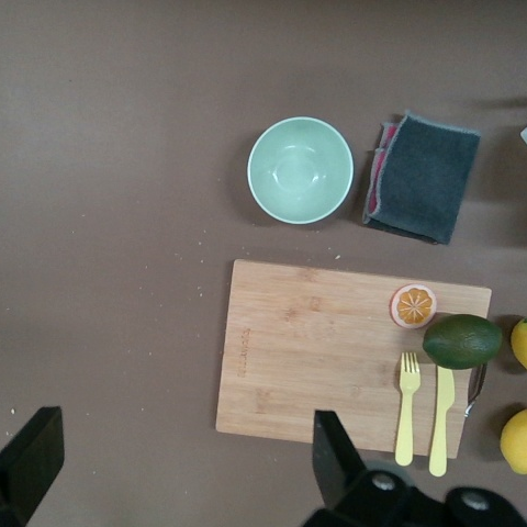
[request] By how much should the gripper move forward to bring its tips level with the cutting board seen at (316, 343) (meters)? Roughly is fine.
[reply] 0.38m
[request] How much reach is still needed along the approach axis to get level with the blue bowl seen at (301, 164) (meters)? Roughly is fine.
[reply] 0.37m
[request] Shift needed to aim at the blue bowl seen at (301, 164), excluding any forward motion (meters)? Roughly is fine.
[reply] 0.11m to the right and 0.14m up
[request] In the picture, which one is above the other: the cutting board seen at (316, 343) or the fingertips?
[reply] the cutting board seen at (316, 343)
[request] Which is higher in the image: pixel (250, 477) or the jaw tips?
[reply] the jaw tips
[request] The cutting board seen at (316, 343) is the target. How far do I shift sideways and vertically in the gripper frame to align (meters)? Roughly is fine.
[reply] 0.14m to the right and 0.09m down
